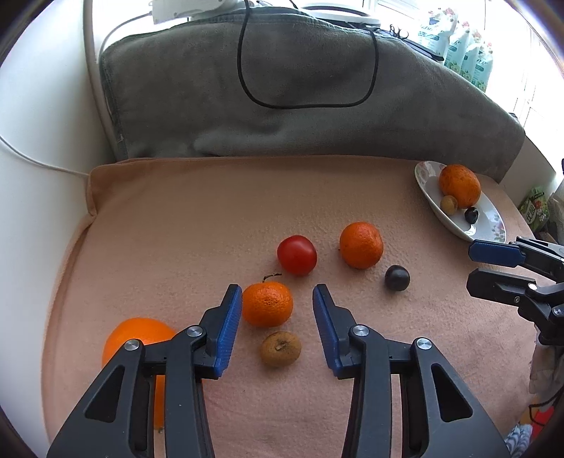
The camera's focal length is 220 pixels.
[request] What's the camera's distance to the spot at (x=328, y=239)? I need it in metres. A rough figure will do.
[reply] Its depth is about 0.20m.
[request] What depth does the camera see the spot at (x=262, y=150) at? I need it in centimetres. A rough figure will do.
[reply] It's roughly 25cm from the lens.
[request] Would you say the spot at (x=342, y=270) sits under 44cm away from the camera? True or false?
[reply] true
